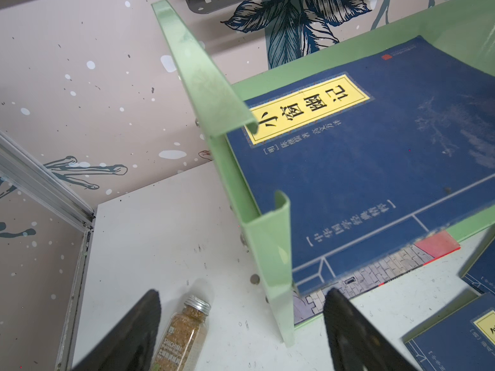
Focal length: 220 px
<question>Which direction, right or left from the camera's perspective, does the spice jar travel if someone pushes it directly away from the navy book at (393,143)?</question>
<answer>left</answer>
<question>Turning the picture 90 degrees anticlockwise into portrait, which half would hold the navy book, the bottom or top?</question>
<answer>top</answer>
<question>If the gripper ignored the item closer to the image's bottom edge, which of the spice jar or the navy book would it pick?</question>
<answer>the navy book</answer>
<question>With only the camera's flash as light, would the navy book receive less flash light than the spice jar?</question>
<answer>no</answer>
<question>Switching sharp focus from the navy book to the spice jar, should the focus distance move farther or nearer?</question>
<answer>farther</answer>
